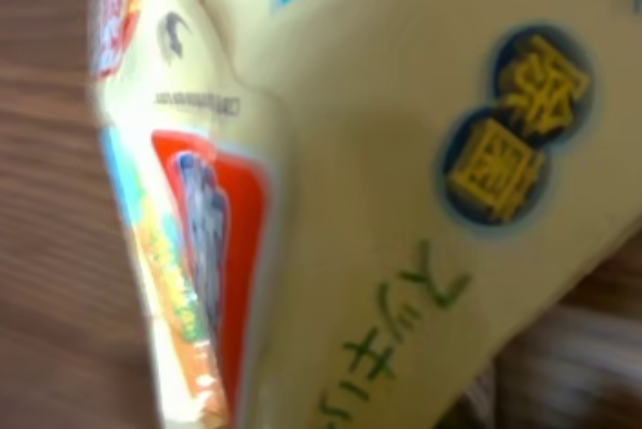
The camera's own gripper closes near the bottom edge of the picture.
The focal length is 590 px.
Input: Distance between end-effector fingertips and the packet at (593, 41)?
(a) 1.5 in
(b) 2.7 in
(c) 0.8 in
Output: b
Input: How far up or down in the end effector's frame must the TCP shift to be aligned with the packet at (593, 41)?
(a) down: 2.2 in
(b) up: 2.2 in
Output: b
